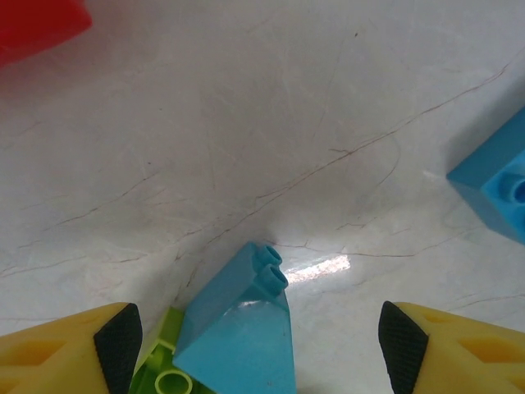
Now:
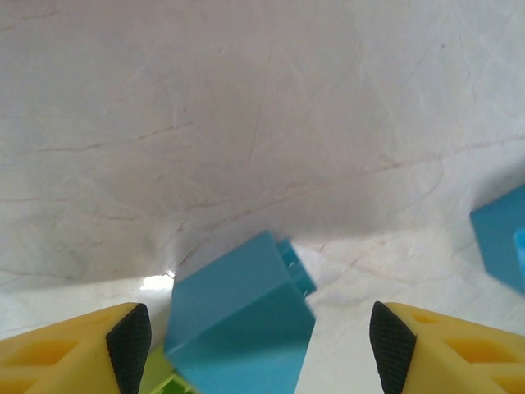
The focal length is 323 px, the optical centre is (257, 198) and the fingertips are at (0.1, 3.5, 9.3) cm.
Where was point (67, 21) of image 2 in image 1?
[46, 126]
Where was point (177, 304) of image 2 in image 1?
[186, 320]
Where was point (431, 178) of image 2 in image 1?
[390, 155]
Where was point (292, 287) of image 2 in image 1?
[260, 290]
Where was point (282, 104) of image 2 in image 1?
[226, 134]
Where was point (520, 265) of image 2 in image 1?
[503, 218]
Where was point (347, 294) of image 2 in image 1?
[346, 279]
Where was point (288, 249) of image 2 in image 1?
[266, 255]
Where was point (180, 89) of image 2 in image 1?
[141, 148]
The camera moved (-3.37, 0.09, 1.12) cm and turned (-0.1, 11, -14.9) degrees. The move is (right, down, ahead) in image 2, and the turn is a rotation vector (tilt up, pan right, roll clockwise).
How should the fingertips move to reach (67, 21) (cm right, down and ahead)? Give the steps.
Same point in image 1: (46, 126)
Lens distortion: small
Without the rotation = (46, 126) rotated by (0.1, -11, 14.9) degrees = (-24, 45)
Shift in x = -24 - 67 = -91 px
Pixels from centre = -24 - 257 = -281 px
Depth = (focal length · move right - pixels from centre · move ahead) / shift = (323 · (-3.37) - (-281) · 1.12) / (-91) = (-1088.51 - (-314.72)) / (-91) = -773.79 / (-91) = 8.5 cm
Right of the camera = (x - centre x) · depth / focal length = (67 - 257) · 8.5 / 323 = -5.0 cm
Down from the camera = (y - centre y) · depth / focal length = (21 - 198) · 8.5 / 323 = -4.7 cm
From the fingertips = (right, down, depth) - fingertips = (-5.0, -4.7, 8.5) - (0.1, 3.5, 9.3) = (-5.1, -8.2, -0.8) cm
Between the fingers? no
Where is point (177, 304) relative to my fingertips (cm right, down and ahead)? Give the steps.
Same point in image 1: (186, 320)
Lens distortion: small
Without the rotation = (186, 320) rotated by (0.1, -11, 14.9) degrees = (86, 296)
Shift in x = 86 - 177 = -91 px
Pixels from centre = 86 - 257 = -171 px
Depth = (focal length · move right - pixels from centre · move ahead) / shift = (323 · (-3.37) - (-171) · 1.12) / (-91) = (-1088.51 - (-191.52)) / (-91) = -896.99 / (-91) = 9.9 cm
Right of the camera = (x - centre x) · depth / focal length = (177 - 257) · 9.9 / 323 = -2.5 cm
Down from the camera = (y - centre y) · depth / focal length = (304 - 198) · 9.9 / 323 = 3.2 cm
From the fingertips = (right, down, depth) - fingertips = (-2.5, 3.2, 9.9) - (0.1, 3.5, 9.3) = (-2.6, -0.3, 0.6) cm
Between the fingers? maybe
